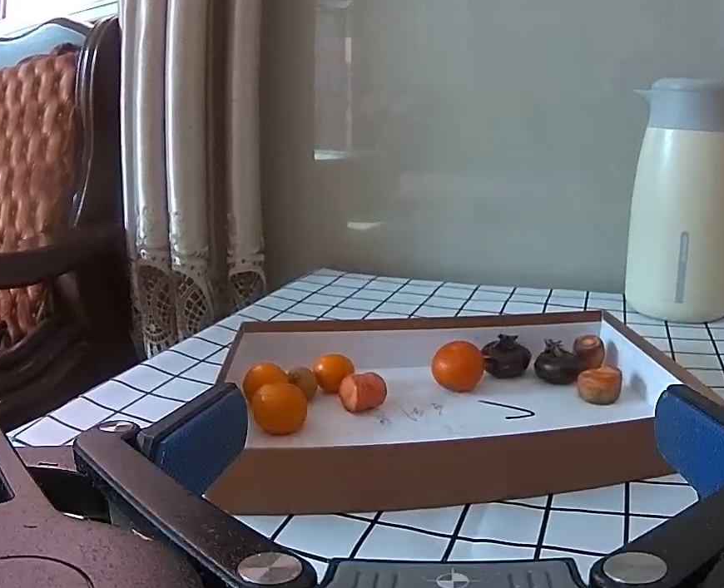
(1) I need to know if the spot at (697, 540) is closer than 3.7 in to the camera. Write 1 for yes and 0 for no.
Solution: 1
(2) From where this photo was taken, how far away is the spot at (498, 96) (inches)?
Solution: About 30.9 in.
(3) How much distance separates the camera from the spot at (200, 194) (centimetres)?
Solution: The depth is 84.4 cm.
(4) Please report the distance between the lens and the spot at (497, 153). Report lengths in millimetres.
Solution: Approximately 804 mm.
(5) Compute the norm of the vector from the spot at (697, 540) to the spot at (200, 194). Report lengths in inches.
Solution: Close to 33.1 in.
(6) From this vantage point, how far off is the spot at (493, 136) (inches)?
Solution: 31.5 in.
